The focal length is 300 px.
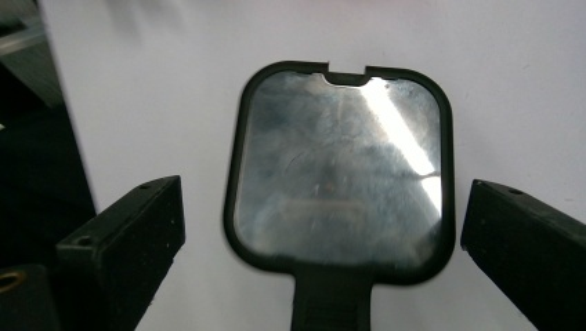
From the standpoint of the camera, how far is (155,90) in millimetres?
207

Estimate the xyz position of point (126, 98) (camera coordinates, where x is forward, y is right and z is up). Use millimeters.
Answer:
(207, -115, 46)

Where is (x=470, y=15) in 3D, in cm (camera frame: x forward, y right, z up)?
(21.4, 12.8, 10.8)

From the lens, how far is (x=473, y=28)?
0.211 meters

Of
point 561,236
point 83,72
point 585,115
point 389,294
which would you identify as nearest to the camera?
point 561,236

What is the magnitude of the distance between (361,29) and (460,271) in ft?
0.552

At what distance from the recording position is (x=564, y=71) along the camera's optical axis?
7.89 inches

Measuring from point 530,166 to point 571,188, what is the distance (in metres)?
0.025

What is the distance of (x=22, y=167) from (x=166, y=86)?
18.3cm

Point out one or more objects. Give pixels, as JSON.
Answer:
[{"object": "black-rimmed clear lid", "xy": [339, 159]}]

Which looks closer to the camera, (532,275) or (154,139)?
(532,275)

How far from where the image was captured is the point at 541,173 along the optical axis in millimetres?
183

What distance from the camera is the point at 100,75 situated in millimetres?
213

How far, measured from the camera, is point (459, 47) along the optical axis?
20.7cm

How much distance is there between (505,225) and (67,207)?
32.2 centimetres

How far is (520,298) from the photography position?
7.5 centimetres

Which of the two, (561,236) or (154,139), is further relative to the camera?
(154,139)

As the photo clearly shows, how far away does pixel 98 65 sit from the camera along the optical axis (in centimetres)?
21.5
